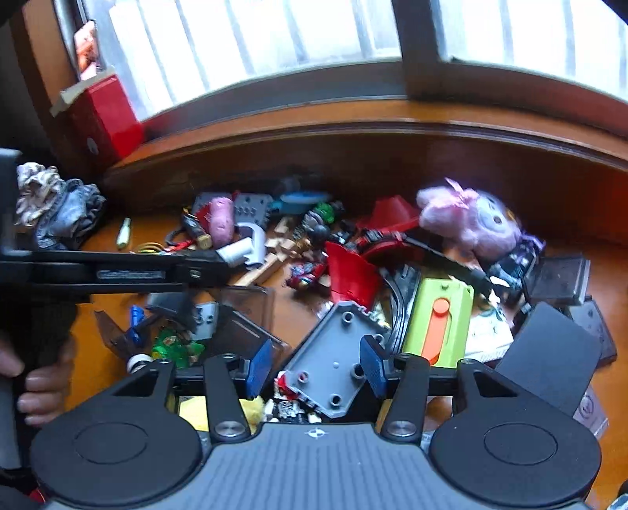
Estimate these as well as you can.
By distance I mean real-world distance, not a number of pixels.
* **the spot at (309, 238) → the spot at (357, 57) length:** 36 cm
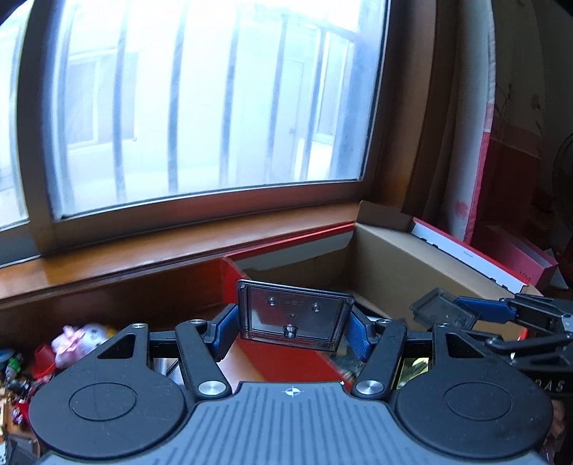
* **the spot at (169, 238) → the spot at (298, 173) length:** 42 cm
